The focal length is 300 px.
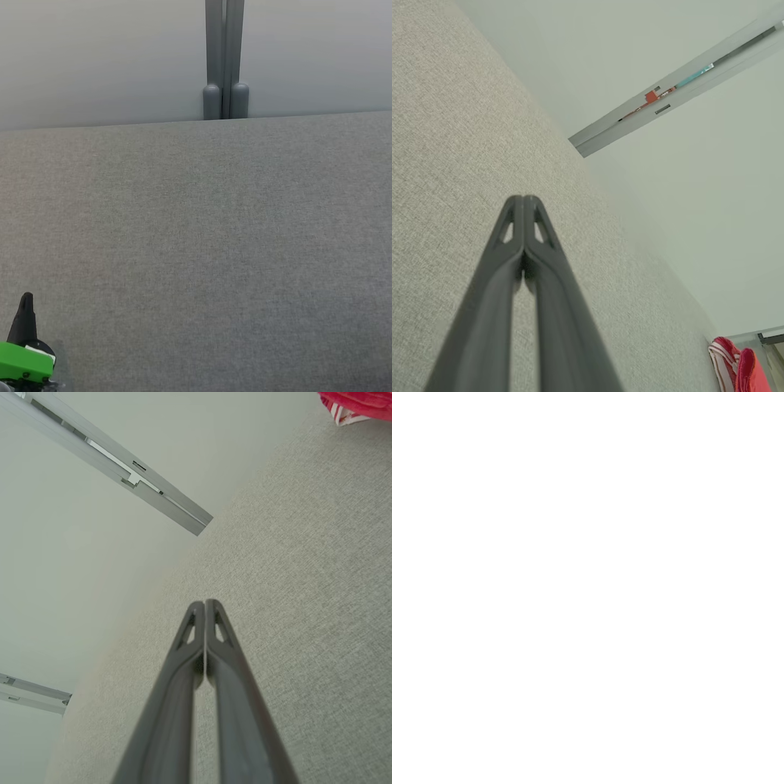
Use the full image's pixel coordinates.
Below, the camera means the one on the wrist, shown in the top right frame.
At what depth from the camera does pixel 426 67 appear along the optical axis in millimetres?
232

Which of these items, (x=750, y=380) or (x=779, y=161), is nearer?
(x=750, y=380)

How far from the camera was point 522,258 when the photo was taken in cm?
7.4

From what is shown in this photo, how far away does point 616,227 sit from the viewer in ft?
1.48

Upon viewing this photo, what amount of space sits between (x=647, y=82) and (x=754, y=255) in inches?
25.72

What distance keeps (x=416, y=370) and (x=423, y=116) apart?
6.78 inches

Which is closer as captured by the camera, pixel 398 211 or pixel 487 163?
pixel 398 211

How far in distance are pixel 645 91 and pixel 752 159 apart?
0.33 m

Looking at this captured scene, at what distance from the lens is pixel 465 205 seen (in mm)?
208

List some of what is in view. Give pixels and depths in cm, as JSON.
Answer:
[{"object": "garment", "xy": [745, 381], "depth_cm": 52.9}]

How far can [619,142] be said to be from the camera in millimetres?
811

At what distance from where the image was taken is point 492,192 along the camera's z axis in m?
0.24

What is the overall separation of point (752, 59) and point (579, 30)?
369mm

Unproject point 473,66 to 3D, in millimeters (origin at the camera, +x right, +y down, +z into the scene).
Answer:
(-124, -145, 306)

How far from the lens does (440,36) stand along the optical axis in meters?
0.28

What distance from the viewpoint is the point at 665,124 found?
2.574 ft

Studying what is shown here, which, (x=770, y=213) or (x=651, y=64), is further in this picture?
(x=770, y=213)

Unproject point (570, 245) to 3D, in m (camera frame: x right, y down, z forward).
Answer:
(-0.019, 0.051, 0.310)
